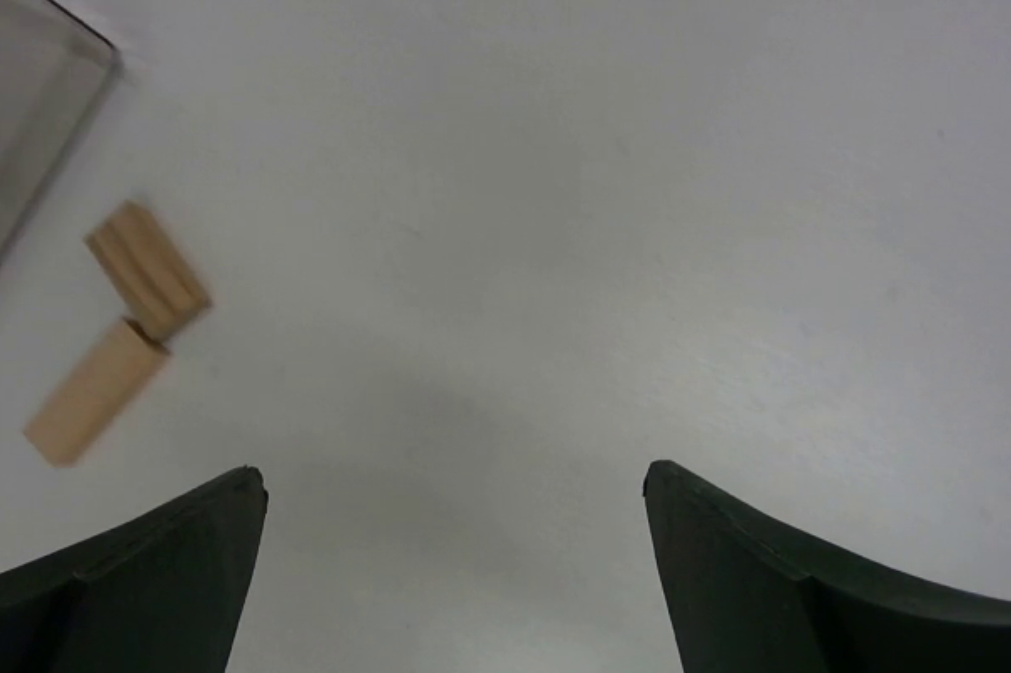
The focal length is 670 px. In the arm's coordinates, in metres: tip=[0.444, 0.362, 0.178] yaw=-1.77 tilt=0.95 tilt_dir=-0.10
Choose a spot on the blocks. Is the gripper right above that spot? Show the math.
Blocks: at (98, 393)
Going straight down, the gripper lands at: (511, 459)
Offset right in the image ≈ -0.191 m
Offset up in the image ≈ 0.032 m
Image right, in the arm's axes = (cos(yaw), sin(yaw)) = (cos(-1.77), sin(-1.77)) = (-0.198, -0.980)
Image up, in the arm's axes = (-sin(yaw), cos(yaw)) = (0.980, -0.198)
Move = offset right × image right + offset up × image up = -0.191 × (-0.198, -0.980) + 0.032 × (0.980, -0.198) = (0.069, 0.181) m
Goal = tip + move = (0.444, 0.362) + (0.069, 0.181) = (0.513, 0.543) m
Distance to move = √(0.069² + 0.181²) = 0.194 m
Lined up (within 0.02 m)? 0.194 ≥ 0.02, so no
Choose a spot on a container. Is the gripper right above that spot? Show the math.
Container: at (4, 103)
Going straight down, the gripper lands at: (511, 459)
Offset right in the image ≈ -0.250 m
Offset up in the image ≈ 0.179 m
Image right, in the arm's axes = (cos(yaw), sin(yaw)) = (cos(-1.77), sin(-1.77)) = (-0.198, -0.980)
Image up, in the arm's axes = (-sin(yaw), cos(yaw)) = (0.980, -0.198)
Move = offset right × image right + offset up × image up = -0.250 × (-0.198, -0.980) + 0.179 × (0.980, -0.198) = (0.225, 0.210) m
Goal = tip + move = (0.444, 0.362) + (0.225, 0.210) = (0.669, 0.572) m
Distance to move = √(0.225² + 0.210²) = 0.308 m
Lined up (within 0.02 m)? 0.308 ≥ 0.02, so no
